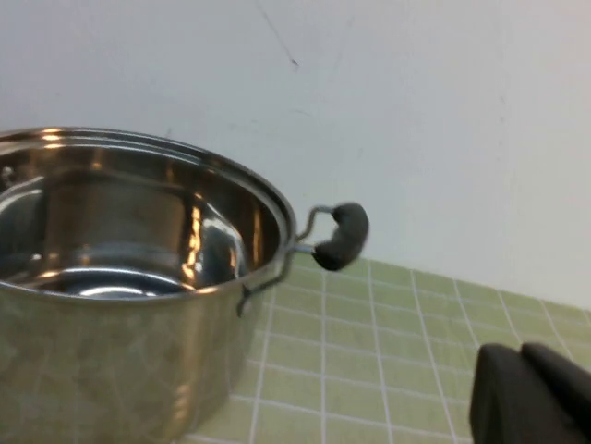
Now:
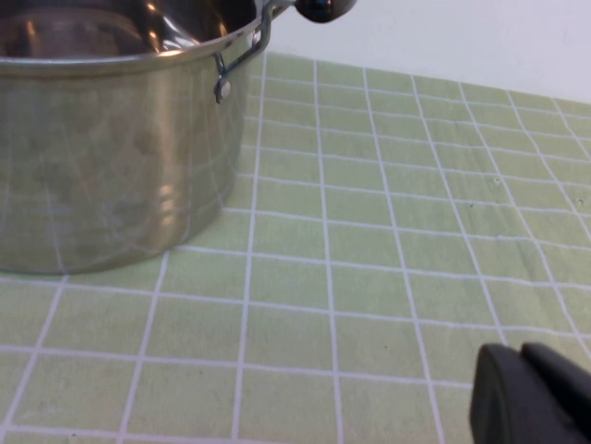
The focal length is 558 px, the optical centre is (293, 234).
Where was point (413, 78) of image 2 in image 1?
[412, 272]
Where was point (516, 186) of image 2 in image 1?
hidden
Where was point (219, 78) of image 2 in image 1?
[243, 299]
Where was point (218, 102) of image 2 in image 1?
[239, 316]
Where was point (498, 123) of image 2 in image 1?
[489, 321]
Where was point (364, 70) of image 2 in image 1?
[369, 263]
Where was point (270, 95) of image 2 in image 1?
[282, 280]
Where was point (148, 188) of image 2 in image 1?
[167, 387]
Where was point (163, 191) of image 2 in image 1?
[180, 390]
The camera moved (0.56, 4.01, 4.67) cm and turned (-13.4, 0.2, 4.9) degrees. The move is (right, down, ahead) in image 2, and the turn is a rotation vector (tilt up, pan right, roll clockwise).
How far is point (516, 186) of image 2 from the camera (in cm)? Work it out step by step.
In image 1: hidden, so can't triangulate
Depth by eye ≈ 45.0 cm
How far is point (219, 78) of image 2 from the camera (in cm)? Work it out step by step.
In image 1: (243, 299)
Lens distortion: small
Corrected for the turn = (243, 299) rotated by (13.4, -0.2, -4.9) degrees = (241, 172)
Parallax in y = 172 - 78 = 94 px
Pixels from centre = 172 - 234 = -62 px
Depth = (focal length * move down - pixels from centre * move ahead) / parallax = (558 * 4.01 - (-62) * 4.67) / 94 = (2237.58 - (-289.54)) / 94 = 2527.12 / 94 = 26.9 cm
